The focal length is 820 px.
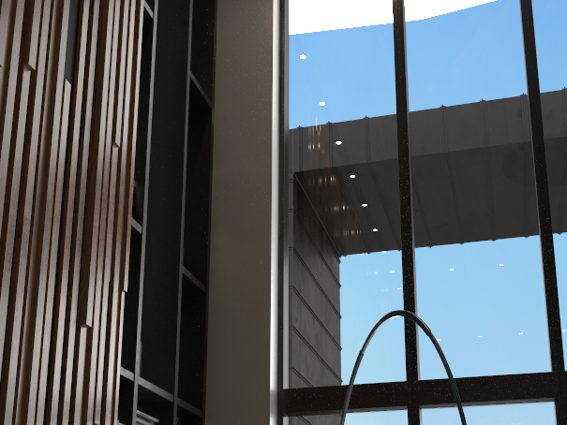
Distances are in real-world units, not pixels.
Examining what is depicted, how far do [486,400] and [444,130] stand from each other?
1.90 meters

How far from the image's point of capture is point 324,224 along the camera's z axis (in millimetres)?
5625

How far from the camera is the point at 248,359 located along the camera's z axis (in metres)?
5.07

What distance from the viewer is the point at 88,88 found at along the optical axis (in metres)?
3.76

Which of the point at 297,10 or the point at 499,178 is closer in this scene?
the point at 499,178

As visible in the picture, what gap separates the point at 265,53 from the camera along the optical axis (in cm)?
601

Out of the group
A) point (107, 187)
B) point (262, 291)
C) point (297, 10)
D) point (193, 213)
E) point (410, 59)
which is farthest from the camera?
point (297, 10)

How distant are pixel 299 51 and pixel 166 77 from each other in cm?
118

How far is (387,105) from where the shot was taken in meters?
5.88

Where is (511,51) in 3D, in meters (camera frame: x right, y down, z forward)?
(1.54, -1.07, 5.79)

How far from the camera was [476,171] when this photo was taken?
18.0 feet

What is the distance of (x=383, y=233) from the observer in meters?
5.48

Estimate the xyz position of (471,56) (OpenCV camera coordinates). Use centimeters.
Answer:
(129, -104, 586)

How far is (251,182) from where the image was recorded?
5606mm

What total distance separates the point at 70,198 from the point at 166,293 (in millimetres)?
1526

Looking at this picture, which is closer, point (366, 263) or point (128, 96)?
point (128, 96)

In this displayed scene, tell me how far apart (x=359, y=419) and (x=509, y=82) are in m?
2.47

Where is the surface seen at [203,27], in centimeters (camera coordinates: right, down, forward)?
(-57, -129, 620)

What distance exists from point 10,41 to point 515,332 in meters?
3.28

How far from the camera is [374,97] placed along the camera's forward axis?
5935 millimetres

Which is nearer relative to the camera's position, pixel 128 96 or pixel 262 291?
pixel 128 96

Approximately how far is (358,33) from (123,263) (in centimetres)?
308

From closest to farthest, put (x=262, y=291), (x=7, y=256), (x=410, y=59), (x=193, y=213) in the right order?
(x=7, y=256) → (x=262, y=291) → (x=193, y=213) → (x=410, y=59)
